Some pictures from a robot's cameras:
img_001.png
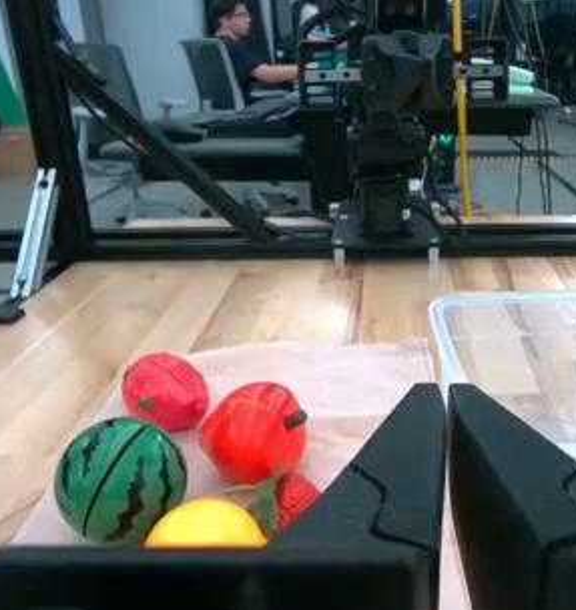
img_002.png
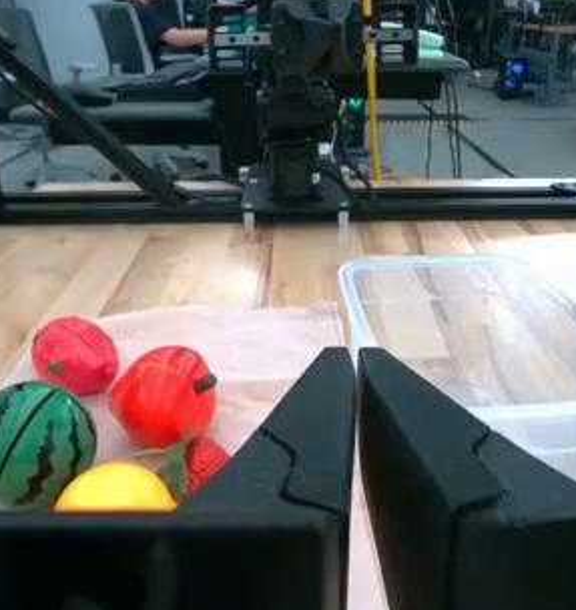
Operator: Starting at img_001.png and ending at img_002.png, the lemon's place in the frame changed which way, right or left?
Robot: Left.
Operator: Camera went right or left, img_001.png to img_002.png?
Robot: Right.
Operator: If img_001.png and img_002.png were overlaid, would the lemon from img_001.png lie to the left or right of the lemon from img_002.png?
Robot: Right.
